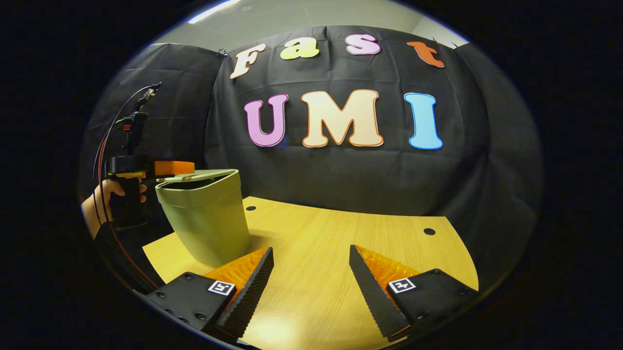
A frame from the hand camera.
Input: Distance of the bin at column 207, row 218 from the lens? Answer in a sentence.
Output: Seen from the camera, the bin at column 207, row 218 lies at a depth of 0.272 metres.
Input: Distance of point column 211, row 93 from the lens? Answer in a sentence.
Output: Seen from the camera, point column 211, row 93 lies at a depth of 0.752 metres.
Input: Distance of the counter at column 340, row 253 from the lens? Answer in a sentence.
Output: Seen from the camera, the counter at column 340, row 253 lies at a depth of 0.425 metres.
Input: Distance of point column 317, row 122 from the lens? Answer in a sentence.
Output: Seen from the camera, point column 317, row 122 lies at a depth of 0.653 metres.
